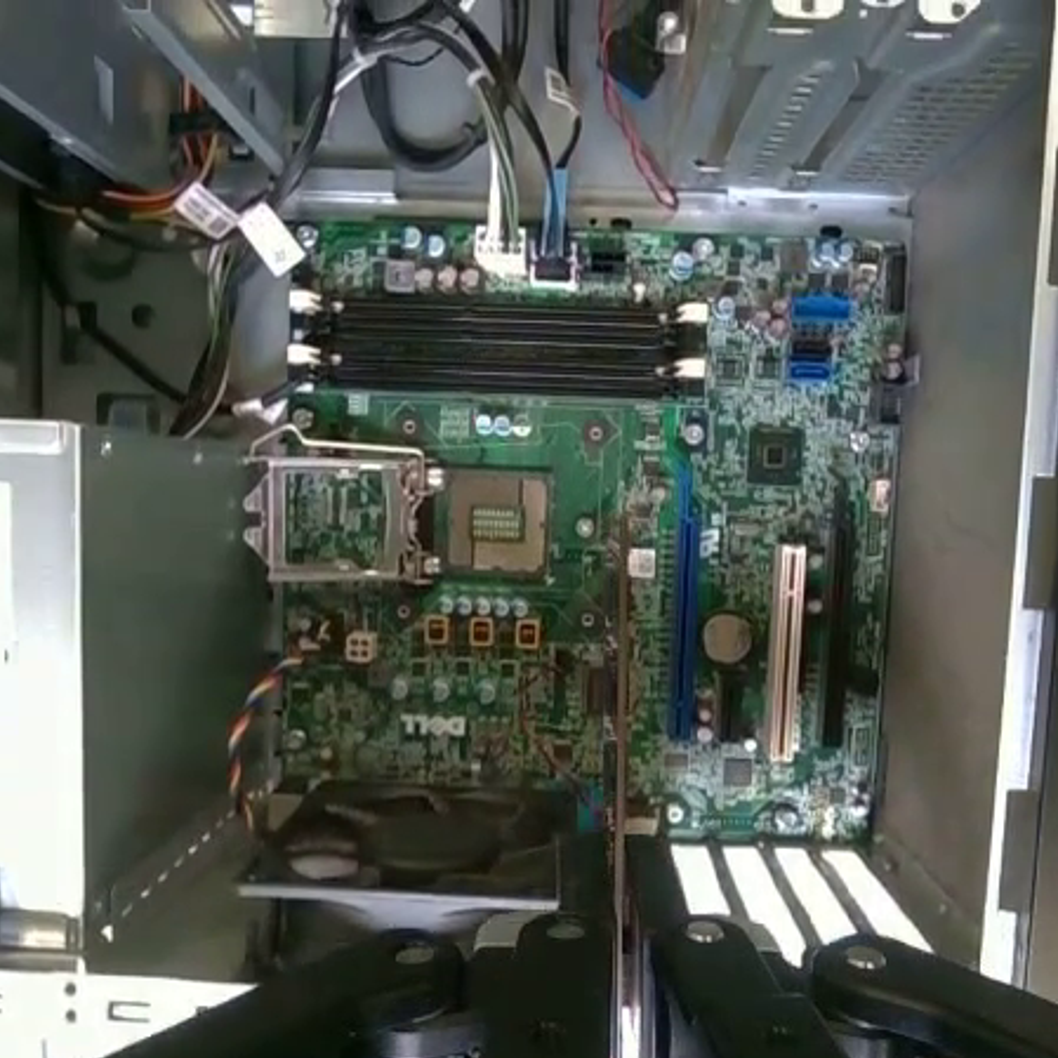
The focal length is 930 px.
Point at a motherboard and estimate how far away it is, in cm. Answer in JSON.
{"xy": [580, 496], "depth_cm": 37.4}
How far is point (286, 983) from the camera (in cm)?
10.0
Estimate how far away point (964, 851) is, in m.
0.300
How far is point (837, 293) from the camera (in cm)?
36.1
